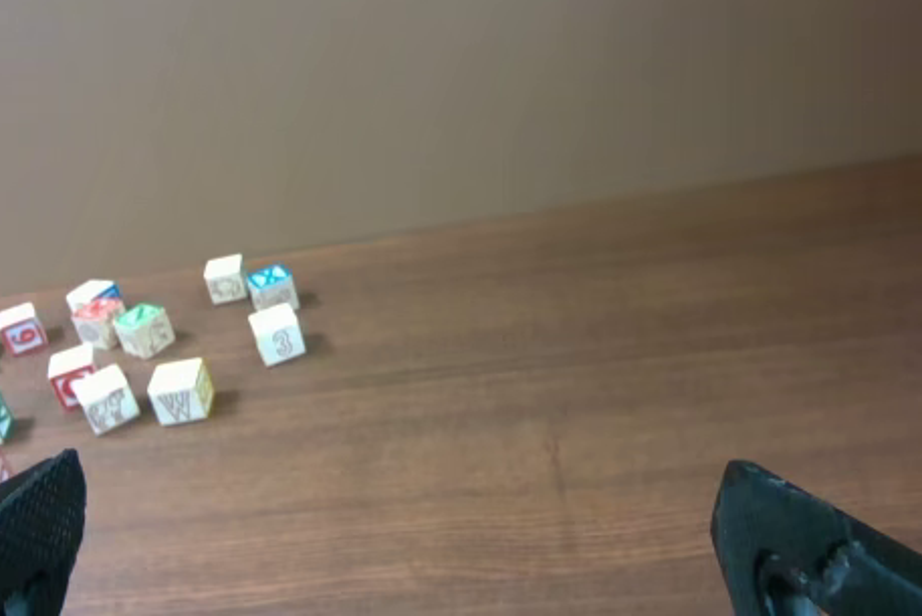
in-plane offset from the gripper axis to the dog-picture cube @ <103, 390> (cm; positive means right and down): -19.2, 18.5
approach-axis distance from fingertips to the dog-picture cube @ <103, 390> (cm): 27.1
